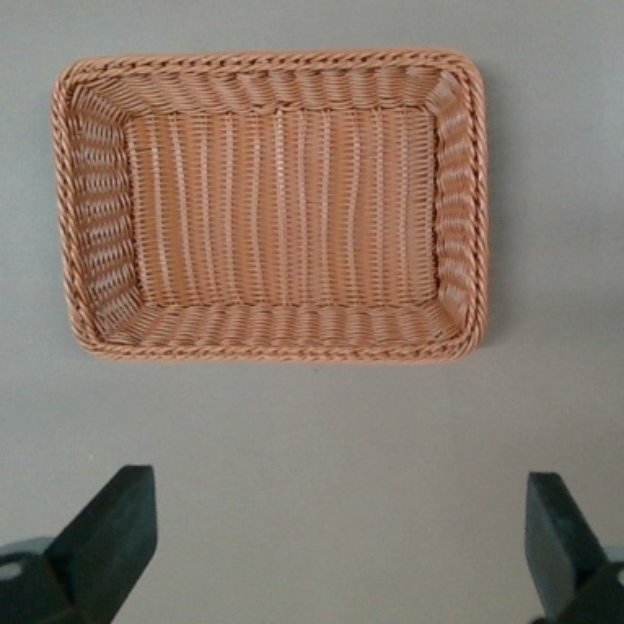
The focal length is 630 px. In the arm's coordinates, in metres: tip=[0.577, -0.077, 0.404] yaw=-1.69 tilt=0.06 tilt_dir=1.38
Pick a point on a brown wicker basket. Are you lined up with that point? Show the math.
Brown wicker basket: pixel (271, 59)
Spot straight below the gripper: (396, 299)
Offset right in the picture ≈ -0.092 m
Offset up in the picture ≈ 0.198 m
Picture right, in the arm's axes = (cos(yaw), sin(yaw)) = (cos(-1.69), sin(-1.69)) = (-0.119, -0.993)
Picture up, in the arm's axes = (-sin(yaw), cos(yaw)) = (0.993, -0.119)
Move = offset right × picture right + offset up × picture up = -0.092 × (-0.119, -0.993) + 0.198 × (0.993, -0.119) = (0.208, 0.068) m
New position = tip + move = (0.577, -0.077) + (0.208, 0.068) = (0.785, -0.009) m
Distance to move = √(0.208² + 0.068²) = 0.219 m
Lined up (within 0.02 m)? 0.219 ≥ 0.02, so no
